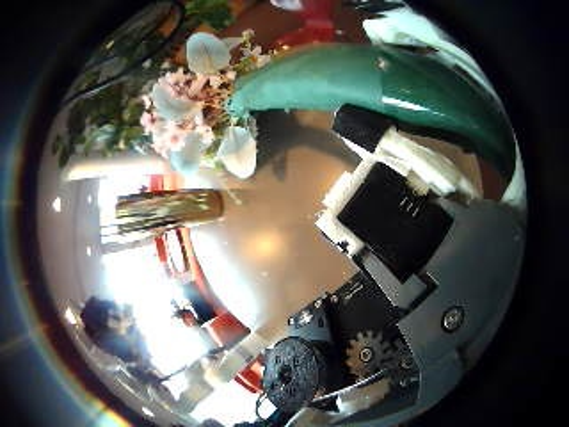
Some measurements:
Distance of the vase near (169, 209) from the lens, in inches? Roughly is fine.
10 inches
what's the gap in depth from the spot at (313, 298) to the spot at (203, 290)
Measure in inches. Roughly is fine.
26 inches
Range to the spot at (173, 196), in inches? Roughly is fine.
10 inches
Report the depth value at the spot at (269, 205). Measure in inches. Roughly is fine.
11 inches
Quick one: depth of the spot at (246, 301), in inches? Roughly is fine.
15 inches
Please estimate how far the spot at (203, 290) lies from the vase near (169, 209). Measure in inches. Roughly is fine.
39 inches
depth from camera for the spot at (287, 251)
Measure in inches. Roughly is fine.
10 inches
